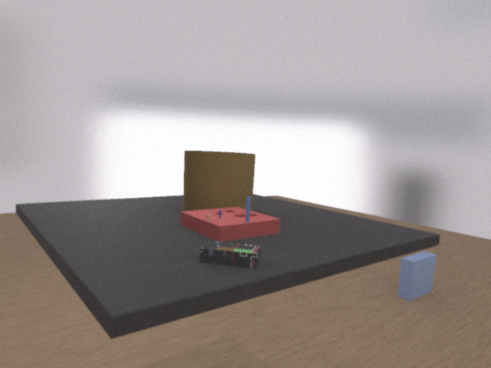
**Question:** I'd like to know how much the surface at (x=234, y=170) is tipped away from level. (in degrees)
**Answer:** about 89°

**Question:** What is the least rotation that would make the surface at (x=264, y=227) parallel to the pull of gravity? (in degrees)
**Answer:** about 0°

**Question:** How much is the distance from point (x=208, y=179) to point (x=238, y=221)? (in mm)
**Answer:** about 224 mm

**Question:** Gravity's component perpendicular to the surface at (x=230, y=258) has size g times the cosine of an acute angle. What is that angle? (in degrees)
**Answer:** about 90°

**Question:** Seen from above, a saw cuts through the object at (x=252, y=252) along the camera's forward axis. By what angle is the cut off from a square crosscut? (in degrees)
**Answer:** about 10°

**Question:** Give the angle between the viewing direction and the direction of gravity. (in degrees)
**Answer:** about 84°

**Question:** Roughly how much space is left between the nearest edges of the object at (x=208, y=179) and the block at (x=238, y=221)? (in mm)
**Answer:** about 21 mm

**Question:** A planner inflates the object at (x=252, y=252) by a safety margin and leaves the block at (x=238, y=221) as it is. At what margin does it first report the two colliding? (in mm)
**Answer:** about 86 mm

